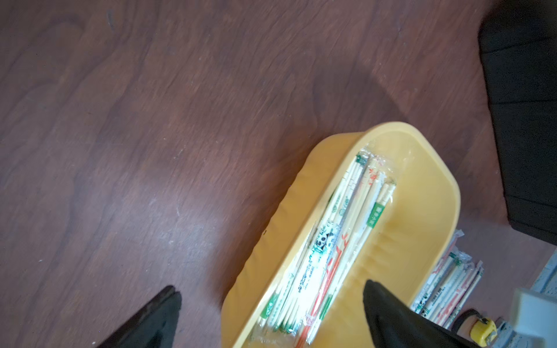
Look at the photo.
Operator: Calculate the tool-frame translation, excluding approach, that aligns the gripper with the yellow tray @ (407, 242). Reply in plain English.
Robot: It's 5.9 inches right and 3.0 inches down in the gripper's frame.
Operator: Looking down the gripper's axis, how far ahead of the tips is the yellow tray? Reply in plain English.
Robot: Estimated 4.1 inches.
